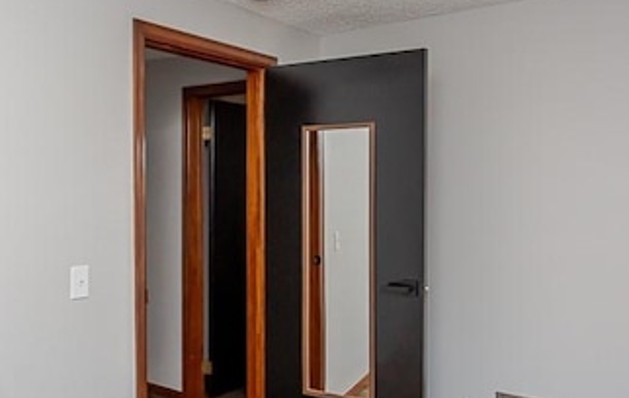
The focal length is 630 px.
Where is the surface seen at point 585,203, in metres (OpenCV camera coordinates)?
(1.16, 0.03, 2.83)

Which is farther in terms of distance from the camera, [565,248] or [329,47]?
[329,47]

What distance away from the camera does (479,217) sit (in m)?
3.09

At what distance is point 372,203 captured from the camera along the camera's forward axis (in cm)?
289

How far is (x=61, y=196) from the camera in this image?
2157 millimetres

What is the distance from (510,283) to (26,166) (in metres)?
2.17

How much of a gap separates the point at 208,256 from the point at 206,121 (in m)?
0.91

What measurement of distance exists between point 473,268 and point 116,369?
5.70 ft

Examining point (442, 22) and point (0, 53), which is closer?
point (0, 53)

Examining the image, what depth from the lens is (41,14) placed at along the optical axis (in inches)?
83.0

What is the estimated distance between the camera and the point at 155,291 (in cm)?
427

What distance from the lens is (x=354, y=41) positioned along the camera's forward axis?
139 inches

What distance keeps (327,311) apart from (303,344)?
20 cm

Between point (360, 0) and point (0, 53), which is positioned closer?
point (0, 53)

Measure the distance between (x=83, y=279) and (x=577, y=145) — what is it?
214 cm

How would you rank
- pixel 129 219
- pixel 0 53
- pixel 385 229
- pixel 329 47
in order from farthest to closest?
pixel 329 47 → pixel 385 229 → pixel 129 219 → pixel 0 53

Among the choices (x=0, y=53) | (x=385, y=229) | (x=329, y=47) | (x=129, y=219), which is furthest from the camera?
(x=329, y=47)

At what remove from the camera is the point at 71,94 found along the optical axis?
2.20 meters

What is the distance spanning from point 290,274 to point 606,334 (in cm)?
141

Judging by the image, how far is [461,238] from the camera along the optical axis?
314 cm

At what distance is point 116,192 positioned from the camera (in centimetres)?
236

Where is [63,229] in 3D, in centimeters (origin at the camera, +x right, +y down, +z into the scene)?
(-89, 11, 216)

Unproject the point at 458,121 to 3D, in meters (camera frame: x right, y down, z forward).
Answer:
(0.69, -0.37, 3.16)
